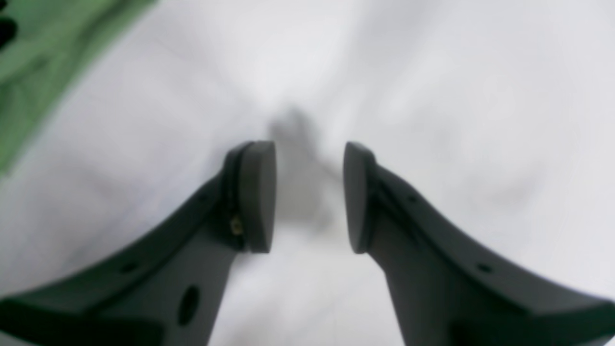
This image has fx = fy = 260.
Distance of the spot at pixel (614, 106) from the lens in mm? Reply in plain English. 155 mm.
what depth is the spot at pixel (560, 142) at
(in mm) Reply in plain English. I'd say 157 mm.
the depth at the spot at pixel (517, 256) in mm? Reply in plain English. Its depth is about 151 mm.
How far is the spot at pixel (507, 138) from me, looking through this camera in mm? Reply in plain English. The spot at pixel (507, 138) sits about 160 mm away.
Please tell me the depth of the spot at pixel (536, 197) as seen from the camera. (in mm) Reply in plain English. Roughly 155 mm.
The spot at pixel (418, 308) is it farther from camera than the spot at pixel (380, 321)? no
